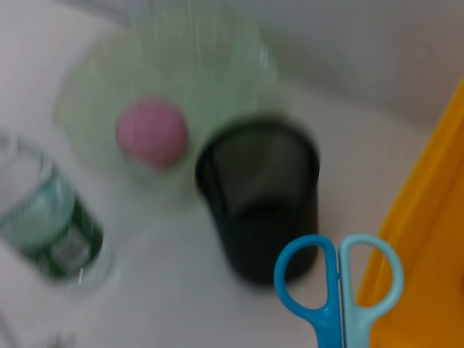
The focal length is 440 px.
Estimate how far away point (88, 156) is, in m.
0.408
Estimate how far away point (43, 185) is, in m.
0.292
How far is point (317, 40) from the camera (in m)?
0.413
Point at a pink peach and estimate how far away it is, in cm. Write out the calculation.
Location: (151, 133)
Opposite edges: (119, 117), (187, 146)
Size in pixels = √((187 - 119)² + (146 - 117)²) = 74 px
True size ≈ 6.8 cm
Distance from the camera = focal length · true size / size in pixels = 440 · 6.8 / 74 = 40.4 cm
